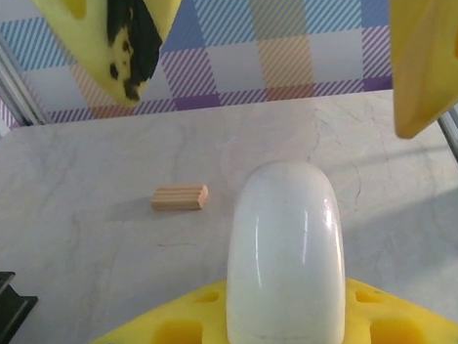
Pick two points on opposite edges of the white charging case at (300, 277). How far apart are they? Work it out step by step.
Actual size ≈ 2.0 cm
Endpoints: (227, 277), (345, 277)
Size in pixels = 345 − 227 = 118 px
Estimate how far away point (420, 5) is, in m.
0.066
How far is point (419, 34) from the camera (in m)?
0.065
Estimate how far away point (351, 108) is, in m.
0.569
